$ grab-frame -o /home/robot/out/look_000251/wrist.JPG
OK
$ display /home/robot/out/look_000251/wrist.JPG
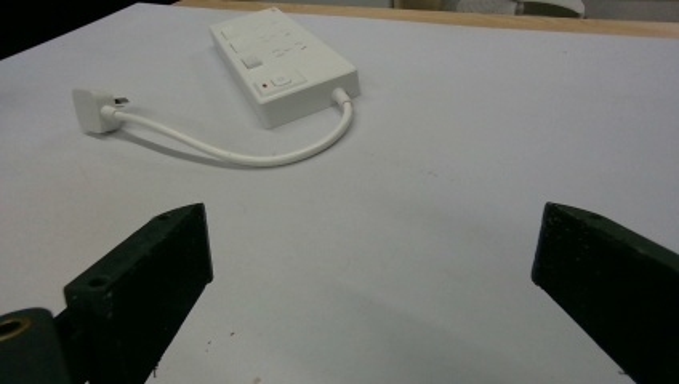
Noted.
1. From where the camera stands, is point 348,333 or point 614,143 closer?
Point 348,333.
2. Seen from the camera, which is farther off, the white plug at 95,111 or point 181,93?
Point 181,93.
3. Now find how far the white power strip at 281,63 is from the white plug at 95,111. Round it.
0.16 m.
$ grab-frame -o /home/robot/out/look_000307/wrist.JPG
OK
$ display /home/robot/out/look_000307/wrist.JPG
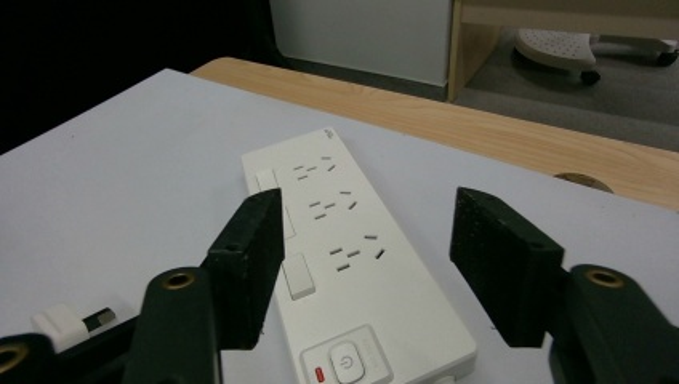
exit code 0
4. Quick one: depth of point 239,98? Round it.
0.42 m.
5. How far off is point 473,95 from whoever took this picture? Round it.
1.46 m.
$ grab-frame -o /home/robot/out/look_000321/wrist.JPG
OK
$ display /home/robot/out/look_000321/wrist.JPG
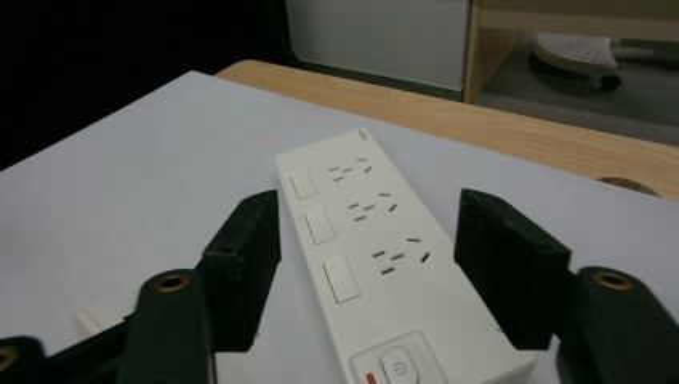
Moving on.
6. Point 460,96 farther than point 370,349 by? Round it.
1.24 m.
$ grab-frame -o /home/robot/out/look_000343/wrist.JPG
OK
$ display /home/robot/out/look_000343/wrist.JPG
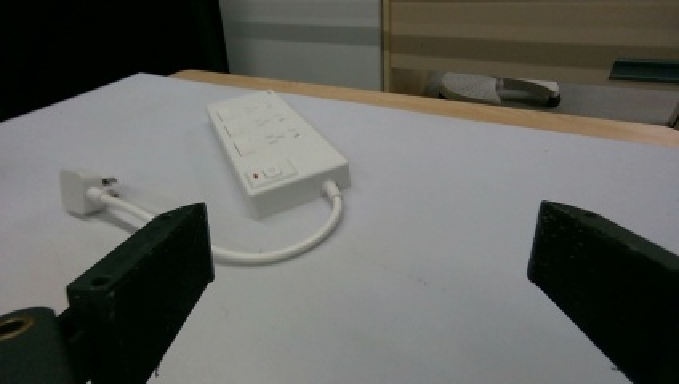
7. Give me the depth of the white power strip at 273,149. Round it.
0.31 m.
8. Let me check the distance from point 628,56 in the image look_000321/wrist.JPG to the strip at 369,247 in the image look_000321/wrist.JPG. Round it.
1.91 m.
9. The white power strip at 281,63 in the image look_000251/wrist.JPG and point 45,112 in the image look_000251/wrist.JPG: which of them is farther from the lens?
Point 45,112 in the image look_000251/wrist.JPG.
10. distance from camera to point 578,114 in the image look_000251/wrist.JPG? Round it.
0.24 m.
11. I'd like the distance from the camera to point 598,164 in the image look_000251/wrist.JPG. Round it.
0.21 m.
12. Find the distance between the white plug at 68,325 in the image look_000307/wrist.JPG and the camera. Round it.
0.19 m.
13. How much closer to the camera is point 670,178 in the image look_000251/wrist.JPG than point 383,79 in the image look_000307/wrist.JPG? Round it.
1.33 m.
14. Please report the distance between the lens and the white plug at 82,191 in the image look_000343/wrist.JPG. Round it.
0.28 m.
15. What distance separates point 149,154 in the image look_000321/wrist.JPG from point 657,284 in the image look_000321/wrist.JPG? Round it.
0.43 m.
